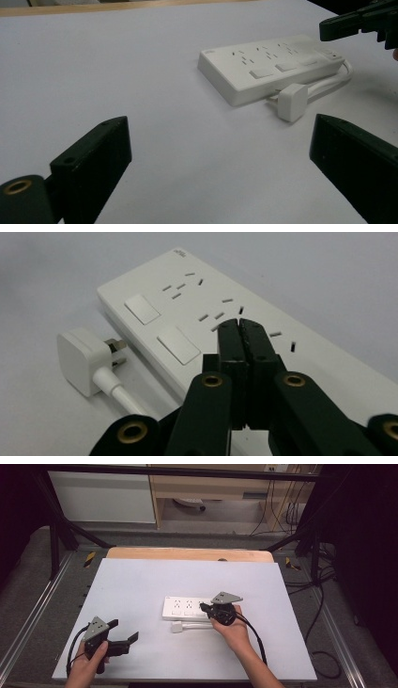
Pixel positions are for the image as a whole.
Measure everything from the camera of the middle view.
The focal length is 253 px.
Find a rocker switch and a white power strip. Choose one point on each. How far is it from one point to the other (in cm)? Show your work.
Rocker switch: pixel (179, 344), depth ~ 15.8 cm
White power strip: pixel (342, 370), depth ~ 14.1 cm
Difference in the image plane ~ 9.5 cm
Depth difference = 15.8 - 14.1 = 1.7 cm
Distance = sqrt(difference in the image plane**2 + depth difference**2) = sqrt(9.5**2 + 1.7**2) = 9.7 cm
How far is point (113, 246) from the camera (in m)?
0.286
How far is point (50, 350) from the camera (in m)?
0.191
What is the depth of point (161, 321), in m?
0.173
